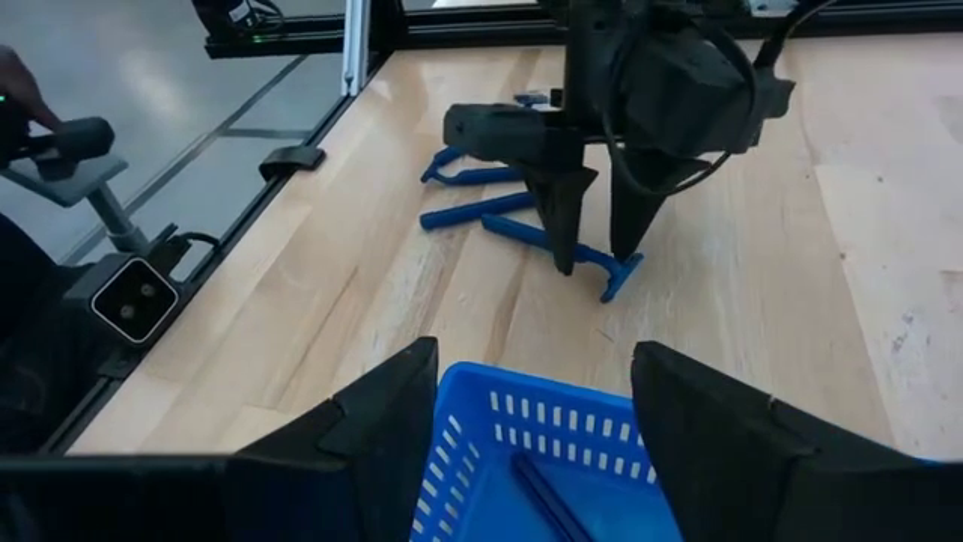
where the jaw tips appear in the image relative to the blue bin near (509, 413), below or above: above
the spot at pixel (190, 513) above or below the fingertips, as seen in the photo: below
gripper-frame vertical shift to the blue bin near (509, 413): down: 3.1in
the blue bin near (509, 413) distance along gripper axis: 3.4in
